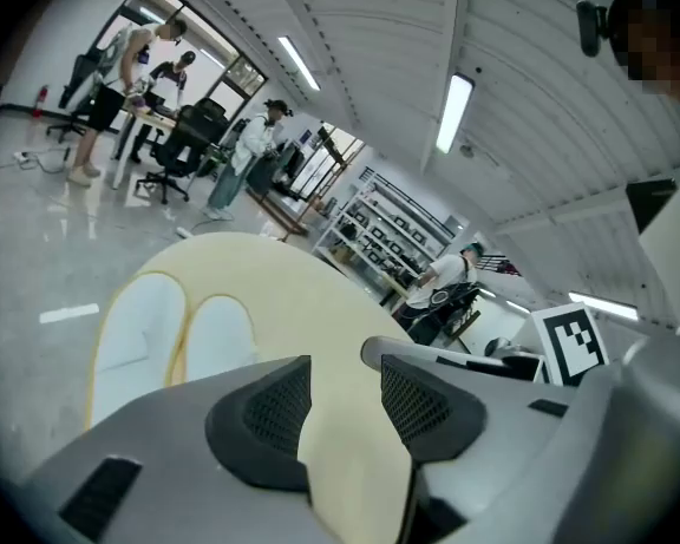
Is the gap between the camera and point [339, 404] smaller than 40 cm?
yes

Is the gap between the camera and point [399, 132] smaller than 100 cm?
no

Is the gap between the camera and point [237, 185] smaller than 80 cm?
no

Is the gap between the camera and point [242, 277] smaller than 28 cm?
no

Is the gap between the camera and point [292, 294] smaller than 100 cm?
yes

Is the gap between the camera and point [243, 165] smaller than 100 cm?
no

